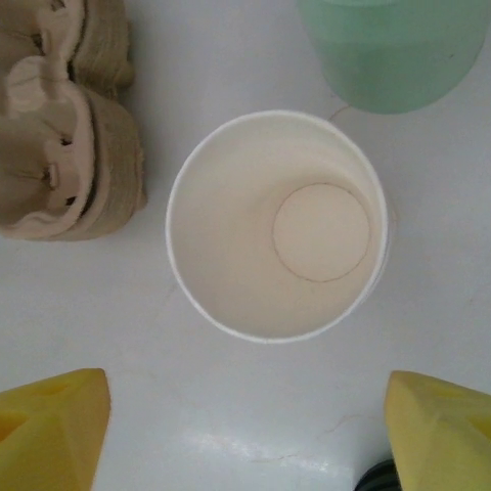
For a viewer looking at a mirror reflection of this photo, which item sits on the right-hand side, the green straw cup or the brown pulp cup carrier?

The brown pulp cup carrier

Hooking the green straw cup and towing it leftward across the picture would take it which way, away from the centre or toward the centre?

Toward the centre

If the brown pulp cup carrier must leave the photo by the nearest side, which way does it travel, right or left?

Left

Considering only the green straw cup and the brown pulp cup carrier, is the green straw cup in the background or the foreground?

The foreground

If y coordinates were measured upward from the bottom edge of the photo, which of the green straw cup or the brown pulp cup carrier would have the smaller y?

The brown pulp cup carrier

